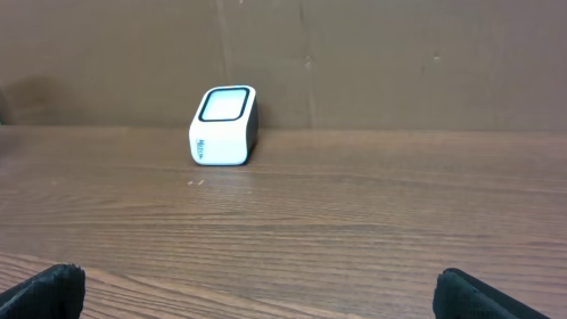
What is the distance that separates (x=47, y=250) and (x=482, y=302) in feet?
1.54

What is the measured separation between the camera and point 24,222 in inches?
18.58

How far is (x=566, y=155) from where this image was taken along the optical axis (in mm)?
496

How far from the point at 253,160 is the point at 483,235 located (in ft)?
1.05

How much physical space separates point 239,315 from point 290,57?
42.8cm

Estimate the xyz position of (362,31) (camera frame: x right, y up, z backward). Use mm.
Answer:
(119, 195, -565)

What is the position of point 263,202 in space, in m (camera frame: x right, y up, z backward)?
(-0.026, -0.053, -0.466)

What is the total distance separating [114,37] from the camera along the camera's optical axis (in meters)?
0.69

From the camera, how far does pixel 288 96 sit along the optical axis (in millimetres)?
648

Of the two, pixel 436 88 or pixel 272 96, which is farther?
pixel 272 96

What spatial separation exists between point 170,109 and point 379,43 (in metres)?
0.42

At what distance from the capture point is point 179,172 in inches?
21.91

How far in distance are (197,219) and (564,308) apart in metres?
0.35

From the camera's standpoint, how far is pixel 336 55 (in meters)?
0.59

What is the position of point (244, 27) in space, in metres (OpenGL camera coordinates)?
(-0.067, 0.222, -0.612)

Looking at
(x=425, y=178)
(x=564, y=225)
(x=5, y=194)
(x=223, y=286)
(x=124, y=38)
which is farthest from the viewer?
(x=124, y=38)

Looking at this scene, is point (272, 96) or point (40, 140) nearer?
point (272, 96)

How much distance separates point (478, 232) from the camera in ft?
1.25

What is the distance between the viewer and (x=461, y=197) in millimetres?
437

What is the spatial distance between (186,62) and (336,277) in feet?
1.62

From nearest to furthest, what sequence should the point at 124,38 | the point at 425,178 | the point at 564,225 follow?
the point at 564,225
the point at 425,178
the point at 124,38

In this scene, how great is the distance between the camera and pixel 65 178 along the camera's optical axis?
57.8 centimetres

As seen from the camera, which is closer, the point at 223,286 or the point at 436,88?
the point at 223,286
